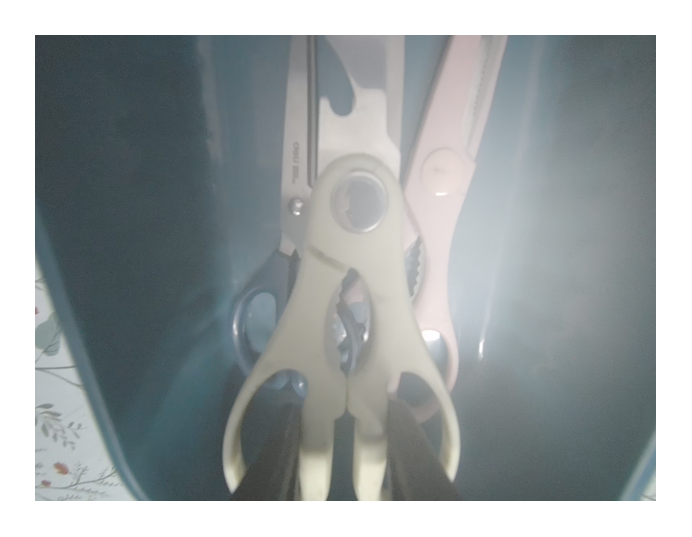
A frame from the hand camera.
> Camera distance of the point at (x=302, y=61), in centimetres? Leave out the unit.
10.2
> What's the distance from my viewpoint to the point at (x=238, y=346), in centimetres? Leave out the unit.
14.0
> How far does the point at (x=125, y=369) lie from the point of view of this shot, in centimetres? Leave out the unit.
8.6
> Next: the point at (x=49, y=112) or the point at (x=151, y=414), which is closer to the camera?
point at (x=49, y=112)
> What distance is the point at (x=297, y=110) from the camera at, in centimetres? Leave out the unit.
10.7
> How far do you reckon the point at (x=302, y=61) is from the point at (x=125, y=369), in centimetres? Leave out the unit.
12.3
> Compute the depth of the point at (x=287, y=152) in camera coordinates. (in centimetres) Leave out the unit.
11.2
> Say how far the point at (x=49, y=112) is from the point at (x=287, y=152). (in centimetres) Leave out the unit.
7.0
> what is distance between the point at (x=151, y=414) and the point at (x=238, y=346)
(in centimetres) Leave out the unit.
4.8
